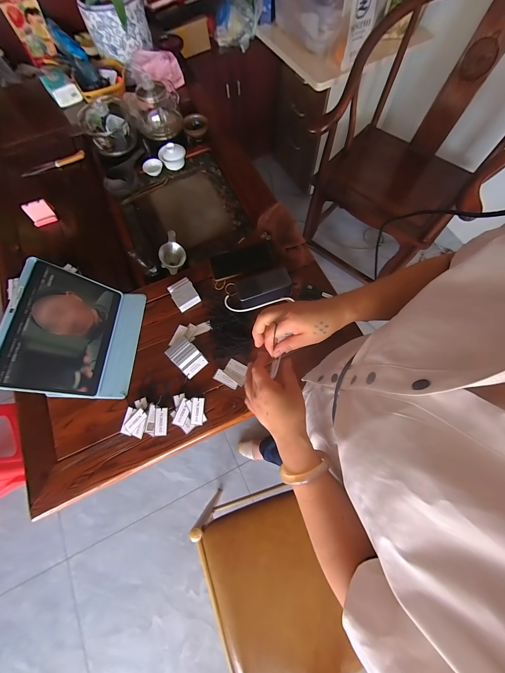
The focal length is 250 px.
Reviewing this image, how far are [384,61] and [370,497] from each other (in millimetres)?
1608

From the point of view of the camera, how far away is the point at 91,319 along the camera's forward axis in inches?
22.97

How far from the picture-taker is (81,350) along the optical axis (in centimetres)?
57.3

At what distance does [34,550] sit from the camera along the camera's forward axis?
4.203 feet

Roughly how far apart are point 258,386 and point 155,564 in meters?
1.345

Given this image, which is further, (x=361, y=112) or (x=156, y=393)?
(x=361, y=112)

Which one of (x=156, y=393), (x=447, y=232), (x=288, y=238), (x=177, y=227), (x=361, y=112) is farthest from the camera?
(x=447, y=232)

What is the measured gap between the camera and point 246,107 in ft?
4.631

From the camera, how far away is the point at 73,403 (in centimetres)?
56.2

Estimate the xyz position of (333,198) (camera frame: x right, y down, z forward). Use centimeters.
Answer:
(37.5, -63.6, 115.2)

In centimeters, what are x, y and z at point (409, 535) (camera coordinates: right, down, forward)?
(10.9, 13.8, 17.3)

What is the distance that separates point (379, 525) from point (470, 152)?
5.507 feet

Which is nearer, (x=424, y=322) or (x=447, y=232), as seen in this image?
(x=424, y=322)

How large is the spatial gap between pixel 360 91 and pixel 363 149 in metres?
0.241

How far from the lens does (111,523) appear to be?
1.221 meters

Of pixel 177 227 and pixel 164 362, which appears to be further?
pixel 177 227

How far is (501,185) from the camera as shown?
3.828 feet

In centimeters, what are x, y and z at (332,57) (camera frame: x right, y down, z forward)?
(33.8, -118.6, 106.3)

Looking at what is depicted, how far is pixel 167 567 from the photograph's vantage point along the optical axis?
1136 millimetres

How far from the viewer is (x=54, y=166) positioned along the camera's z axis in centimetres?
83.7

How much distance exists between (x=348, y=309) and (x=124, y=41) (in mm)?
1263

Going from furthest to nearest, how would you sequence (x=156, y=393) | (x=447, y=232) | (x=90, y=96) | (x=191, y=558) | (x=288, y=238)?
(x=447, y=232), (x=191, y=558), (x=90, y=96), (x=288, y=238), (x=156, y=393)

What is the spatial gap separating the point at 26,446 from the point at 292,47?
168.1 cm
